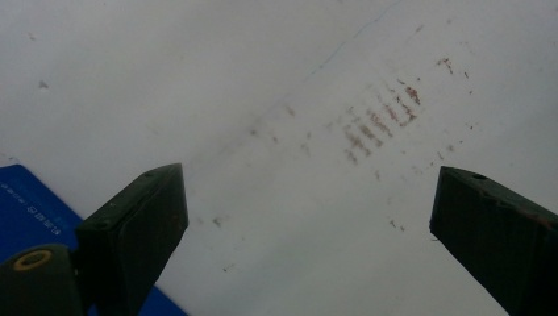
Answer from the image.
The point at 409,216 is farther from the camera than the box seen at 26,203 by 4.7 centimeters.
The distance between the camera and the point at 137,270 comes out to 6.7 centimeters.
Of the point at 378,242 and the point at 30,196, the shallower in depth is the point at 30,196.
The range from the camera to the point at 71,113 is 19.8 centimeters.
The picture puts the point at 327,83 at a depth of 21.2 centimeters.
